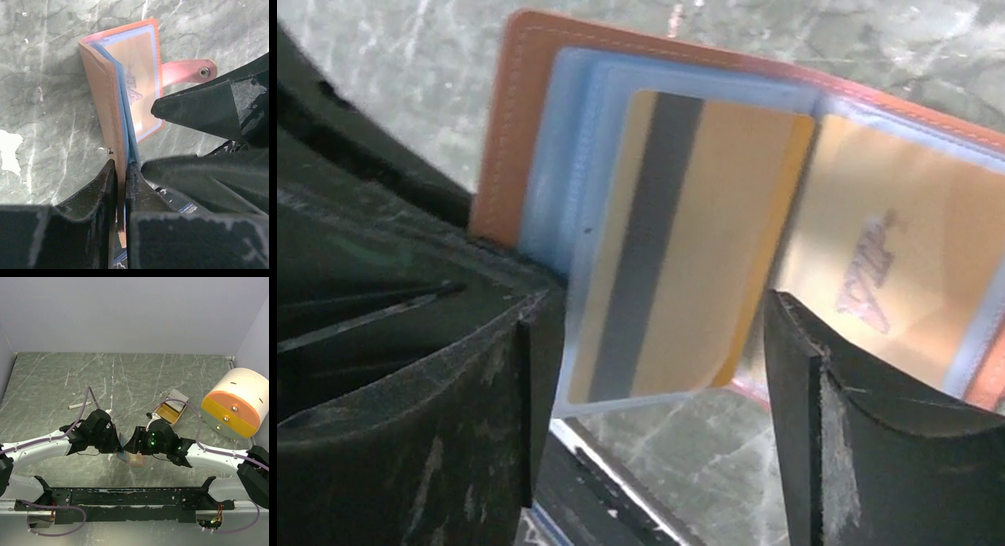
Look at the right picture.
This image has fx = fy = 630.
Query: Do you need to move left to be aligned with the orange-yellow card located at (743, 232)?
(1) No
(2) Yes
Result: (1) No
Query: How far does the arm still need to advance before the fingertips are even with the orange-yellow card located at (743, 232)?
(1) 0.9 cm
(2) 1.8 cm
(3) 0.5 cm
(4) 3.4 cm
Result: (4) 3.4 cm
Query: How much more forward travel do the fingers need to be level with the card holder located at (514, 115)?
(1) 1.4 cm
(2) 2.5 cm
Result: (2) 2.5 cm
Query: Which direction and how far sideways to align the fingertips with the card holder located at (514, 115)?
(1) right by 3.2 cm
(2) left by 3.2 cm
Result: (2) left by 3.2 cm
